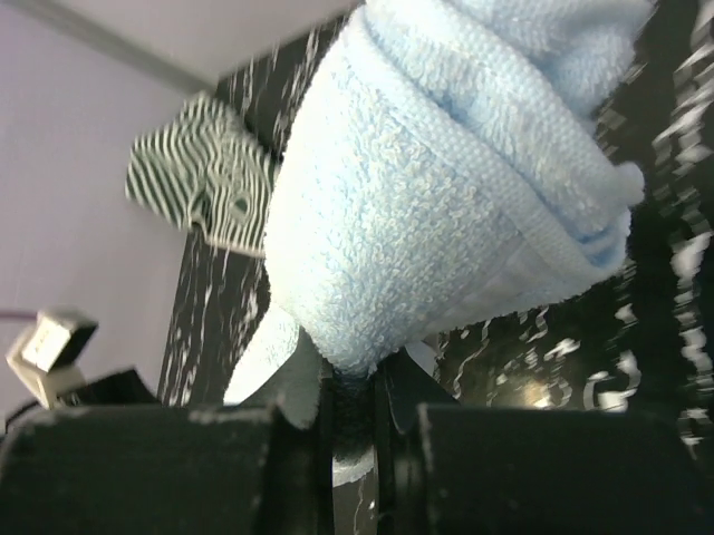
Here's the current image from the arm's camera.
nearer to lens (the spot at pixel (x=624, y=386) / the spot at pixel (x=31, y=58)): the spot at pixel (x=624, y=386)
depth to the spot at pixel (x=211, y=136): 66 centimeters
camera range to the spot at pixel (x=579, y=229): 10 centimeters
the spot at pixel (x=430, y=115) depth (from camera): 9 centimeters
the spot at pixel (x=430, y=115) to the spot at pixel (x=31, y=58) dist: 80 centimeters
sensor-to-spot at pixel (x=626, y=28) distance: 10 centimeters
